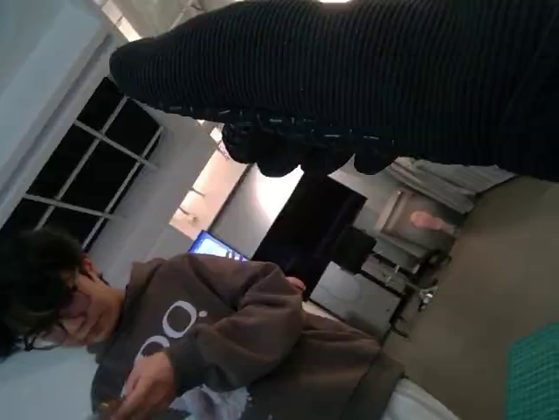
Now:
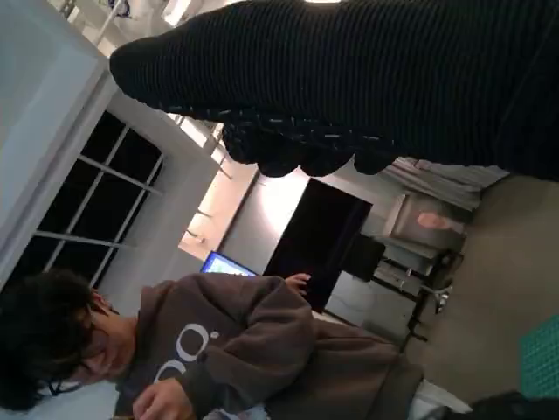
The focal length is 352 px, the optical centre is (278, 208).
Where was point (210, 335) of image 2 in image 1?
[199, 314]
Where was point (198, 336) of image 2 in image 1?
[187, 313]
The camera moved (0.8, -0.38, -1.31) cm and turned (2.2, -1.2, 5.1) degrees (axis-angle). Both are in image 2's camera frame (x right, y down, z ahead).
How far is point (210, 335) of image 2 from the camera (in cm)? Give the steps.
Match in image 1: (199, 314)
Lens distortion: small
With the camera's turn undone = (199, 314) rotated by (-2.2, 1.2, -5.1) degrees = (216, 335)
Disparity in x = 216 − 210 = 6 px, too small to triangulate
Depth by eye ≈ 69.4 cm
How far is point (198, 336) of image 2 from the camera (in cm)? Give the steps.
Match in image 1: (187, 313)
Lens distortion: small
With the camera's turn undone = (187, 313) rotated by (-2.2, 1.2, -5.1) degrees = (204, 335)
Disparity in x = 204 − 198 = 6 px, too small to triangulate
Depth by eye ≈ 69.9 cm
